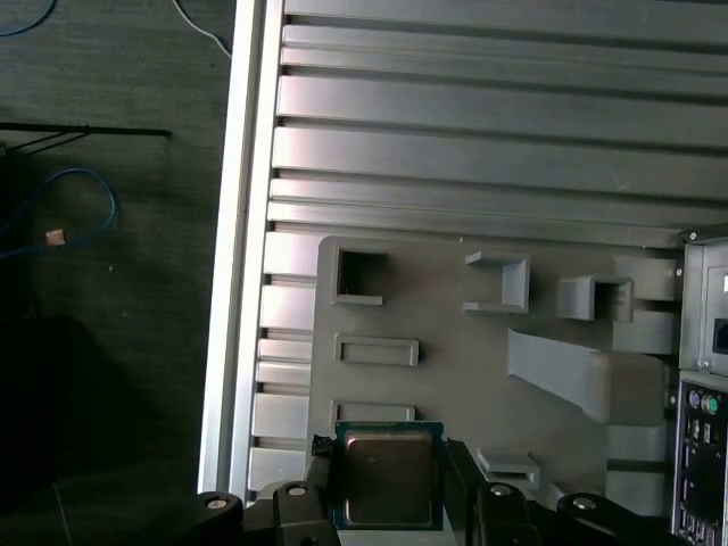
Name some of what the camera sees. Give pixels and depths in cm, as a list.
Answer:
- cpu [387,471]: 14.7 cm
- grey holder plate [455,342]: 32.6 cm

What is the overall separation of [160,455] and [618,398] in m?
1.245

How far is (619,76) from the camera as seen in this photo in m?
0.341

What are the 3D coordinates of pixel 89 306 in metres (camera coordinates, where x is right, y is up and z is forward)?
(-0.732, -0.075, 1.185)

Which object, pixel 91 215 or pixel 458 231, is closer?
pixel 458 231

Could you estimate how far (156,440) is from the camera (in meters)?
1.170

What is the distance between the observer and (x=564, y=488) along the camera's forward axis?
1.057ft

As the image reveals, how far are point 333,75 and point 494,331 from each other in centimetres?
22.7

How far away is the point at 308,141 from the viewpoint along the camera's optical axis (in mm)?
338

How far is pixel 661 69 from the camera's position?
13.42 inches

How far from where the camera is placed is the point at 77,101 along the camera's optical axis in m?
1.215

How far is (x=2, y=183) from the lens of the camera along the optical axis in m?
1.186

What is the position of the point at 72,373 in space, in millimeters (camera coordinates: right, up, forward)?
(-772, -251, 1175)

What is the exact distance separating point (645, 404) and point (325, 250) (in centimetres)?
21.6

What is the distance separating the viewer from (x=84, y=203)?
1204 mm

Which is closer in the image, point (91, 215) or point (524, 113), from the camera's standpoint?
point (524, 113)

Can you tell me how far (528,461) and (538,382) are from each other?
7.2 centimetres

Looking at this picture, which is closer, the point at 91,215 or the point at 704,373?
the point at 704,373
